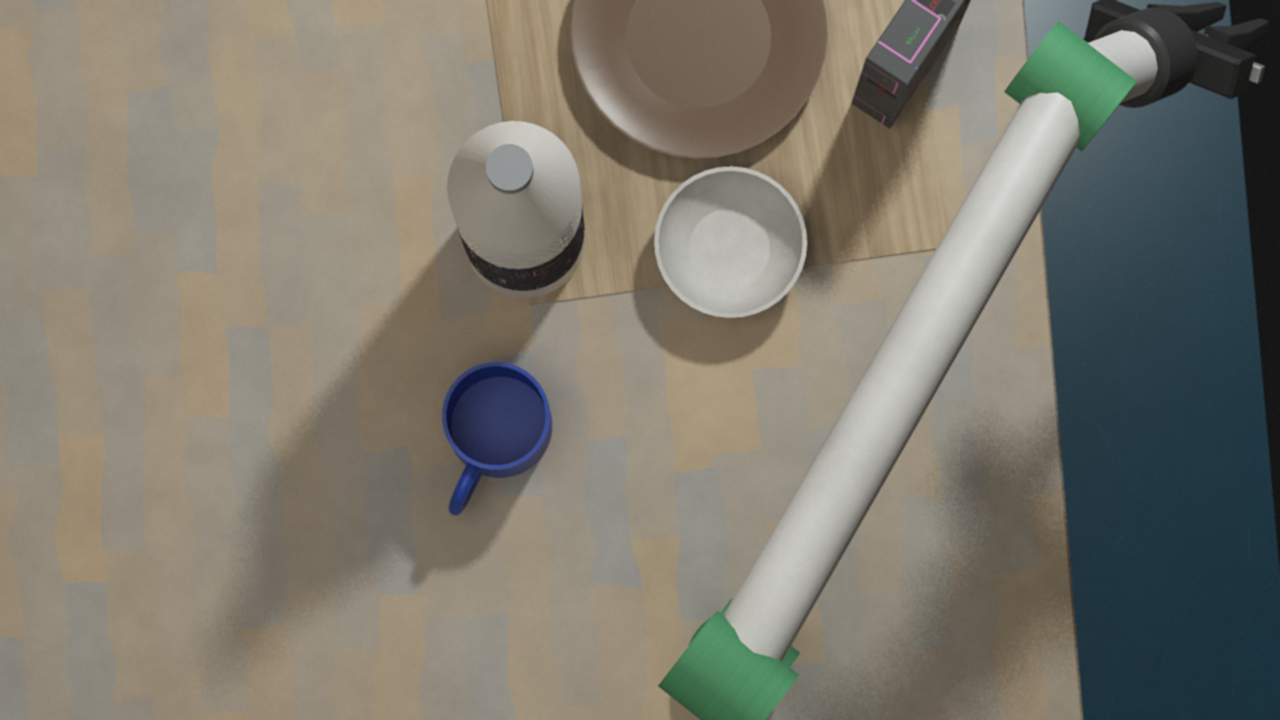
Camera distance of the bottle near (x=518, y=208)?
2.27 m

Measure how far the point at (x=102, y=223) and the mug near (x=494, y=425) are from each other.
0.32 m

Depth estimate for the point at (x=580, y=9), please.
2.54 m

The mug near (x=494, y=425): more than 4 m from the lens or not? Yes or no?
no

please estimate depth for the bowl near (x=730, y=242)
2.54 m

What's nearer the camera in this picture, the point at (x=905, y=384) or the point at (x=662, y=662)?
the point at (x=905, y=384)

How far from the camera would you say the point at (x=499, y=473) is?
2.49 m

